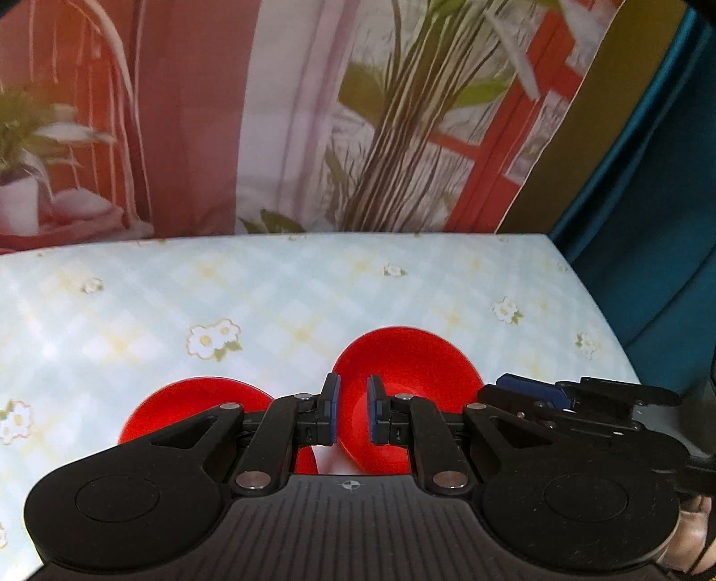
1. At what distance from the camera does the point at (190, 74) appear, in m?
about 0.234 m
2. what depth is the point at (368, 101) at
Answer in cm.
about 30.4 cm
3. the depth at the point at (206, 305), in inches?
about 10.8 in
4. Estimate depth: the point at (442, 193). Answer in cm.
about 41.5 cm
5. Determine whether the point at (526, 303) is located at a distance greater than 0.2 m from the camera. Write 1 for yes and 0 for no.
1
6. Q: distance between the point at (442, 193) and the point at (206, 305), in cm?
about 32.0 cm
